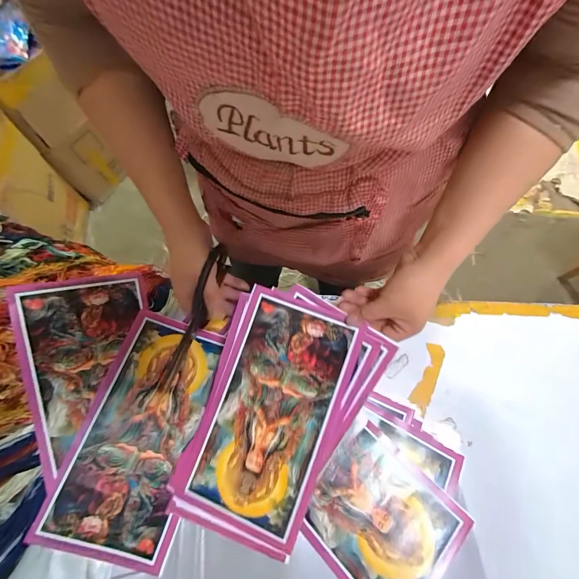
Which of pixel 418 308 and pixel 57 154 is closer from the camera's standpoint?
pixel 418 308

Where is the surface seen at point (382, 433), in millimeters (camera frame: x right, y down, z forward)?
(118, 182, 403)

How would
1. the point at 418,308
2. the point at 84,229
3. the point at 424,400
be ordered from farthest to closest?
the point at 84,229 > the point at 424,400 > the point at 418,308

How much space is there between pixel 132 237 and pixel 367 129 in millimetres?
1453

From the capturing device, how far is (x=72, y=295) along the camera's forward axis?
382 mm

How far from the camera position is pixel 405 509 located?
36.8 cm

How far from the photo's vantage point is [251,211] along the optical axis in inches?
15.02

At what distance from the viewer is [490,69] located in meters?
0.18

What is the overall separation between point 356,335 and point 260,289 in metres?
0.13

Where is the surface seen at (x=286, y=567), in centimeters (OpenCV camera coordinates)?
(-0.3, 30.8, 35.2)

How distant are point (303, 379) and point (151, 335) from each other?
213 millimetres

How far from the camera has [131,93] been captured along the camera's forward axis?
0.31 metres

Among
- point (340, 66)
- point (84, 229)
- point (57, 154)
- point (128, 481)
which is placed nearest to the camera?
point (340, 66)

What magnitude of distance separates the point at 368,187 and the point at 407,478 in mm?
342

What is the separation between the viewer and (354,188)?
300mm

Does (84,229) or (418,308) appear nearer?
(418,308)

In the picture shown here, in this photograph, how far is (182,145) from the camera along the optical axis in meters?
0.34

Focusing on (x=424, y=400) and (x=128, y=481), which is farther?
(x=424, y=400)

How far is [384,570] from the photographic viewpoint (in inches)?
13.52

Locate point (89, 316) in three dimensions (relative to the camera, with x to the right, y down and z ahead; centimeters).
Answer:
(-24.8, 3.3, 39.3)

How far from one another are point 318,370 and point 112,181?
4.750 ft

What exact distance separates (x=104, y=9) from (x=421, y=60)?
0.600ft

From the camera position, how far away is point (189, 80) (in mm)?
204
